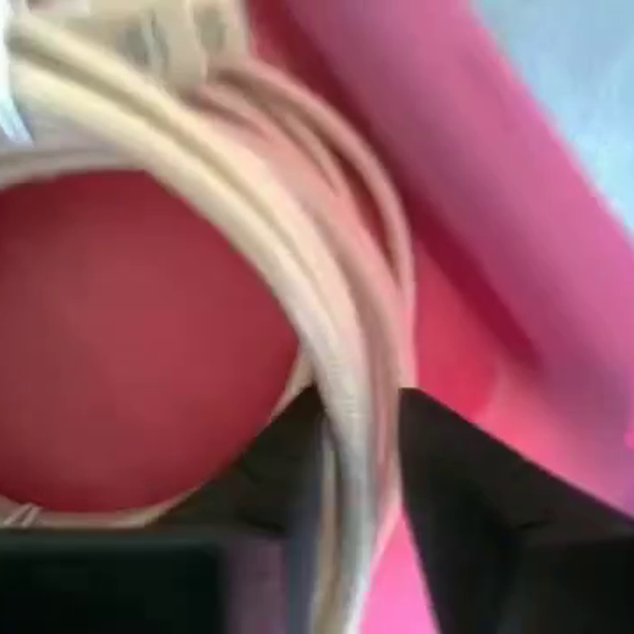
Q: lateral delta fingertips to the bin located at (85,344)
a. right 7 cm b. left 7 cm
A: b
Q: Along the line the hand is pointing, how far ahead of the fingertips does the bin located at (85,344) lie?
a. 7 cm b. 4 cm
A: b
